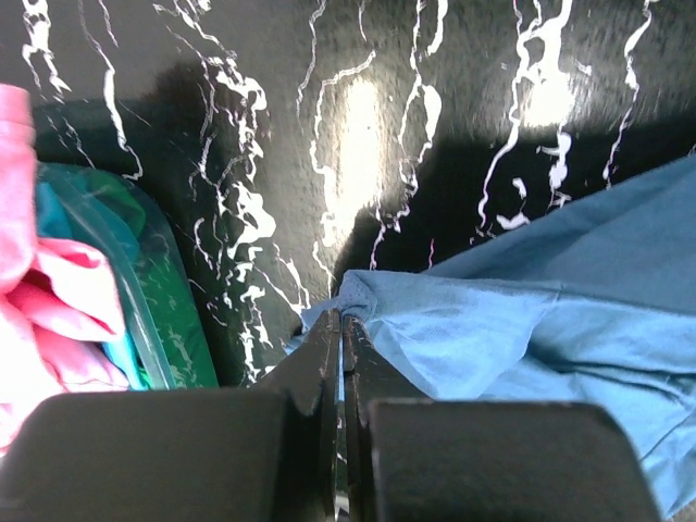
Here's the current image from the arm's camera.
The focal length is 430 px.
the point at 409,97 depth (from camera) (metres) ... 0.223
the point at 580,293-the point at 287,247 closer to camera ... point at 580,293
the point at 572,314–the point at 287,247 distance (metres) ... 0.177
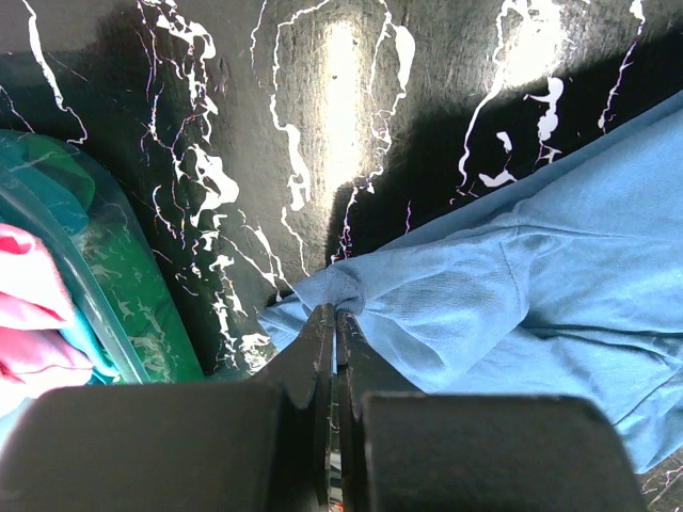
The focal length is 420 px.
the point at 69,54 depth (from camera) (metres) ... 0.224
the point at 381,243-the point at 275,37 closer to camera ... point at 275,37
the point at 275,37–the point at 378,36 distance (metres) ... 0.049
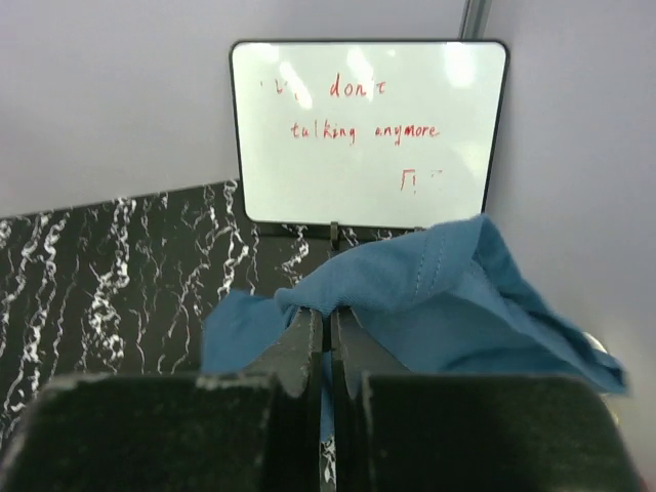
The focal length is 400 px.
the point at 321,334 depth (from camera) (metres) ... 0.103
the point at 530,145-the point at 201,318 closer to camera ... point at 530,145
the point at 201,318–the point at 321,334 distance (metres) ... 0.592
